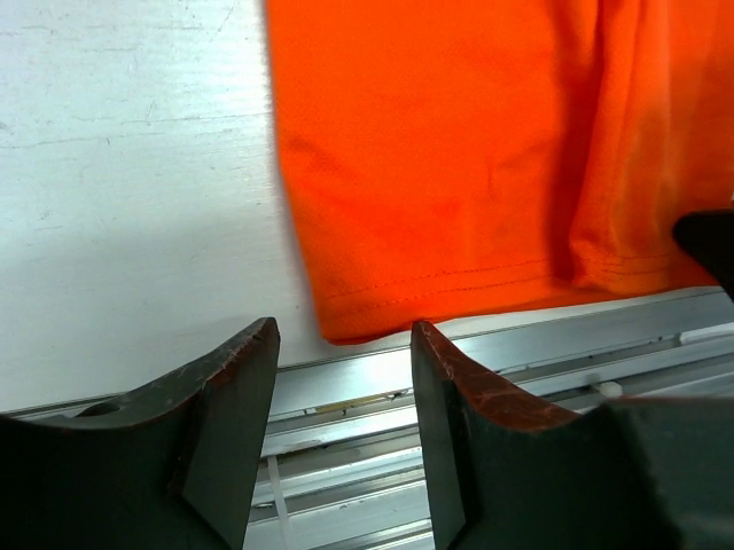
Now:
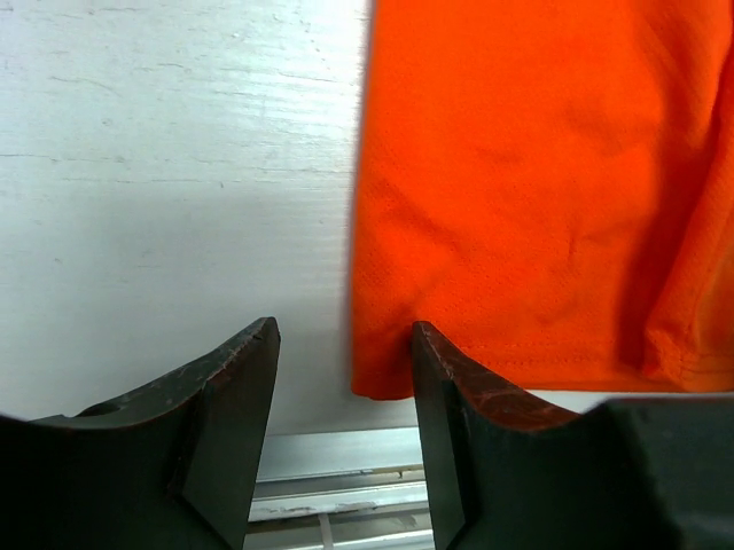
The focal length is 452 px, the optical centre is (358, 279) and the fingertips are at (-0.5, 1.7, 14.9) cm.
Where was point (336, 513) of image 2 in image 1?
[284, 454]
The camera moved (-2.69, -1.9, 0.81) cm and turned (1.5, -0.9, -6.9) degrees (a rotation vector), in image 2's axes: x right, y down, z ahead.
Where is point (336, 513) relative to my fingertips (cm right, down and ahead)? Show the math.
Match in image 1: (284, 454)
Lens distortion: small
Without the rotation = (284, 454) rotated by (-1.5, 0.9, 6.9) degrees = (269, 457)
Shift in x = 269 - 336 = -67 px
Pixels from centre = 269 - 358 = -89 px
Depth = (focal length * move right - pixels from centre * move ahead) / shift = (452 * (-2.69) - (-89) * 0.81) / (-67) = (-1215.88 - (-72.09)) / (-67) = -1143.79 / (-67) = 17.1 cm
Right of the camera = (x - centre x) * depth / focal length = (336 - 358) * 17.1 / 452 = -0.8 cm
Down from the camera = (y - centre y) * depth / focal length = (513 - 279) * 17.1 / 452 = 8.9 cm
Offset = (right, down, depth) - fingertips = (-0.8, 8.9, 17.1) - (-0.5, 1.7, 14.9) = (-0.3, 7.2, 2.2) cm
Would the fingertips close on that exact spot? no
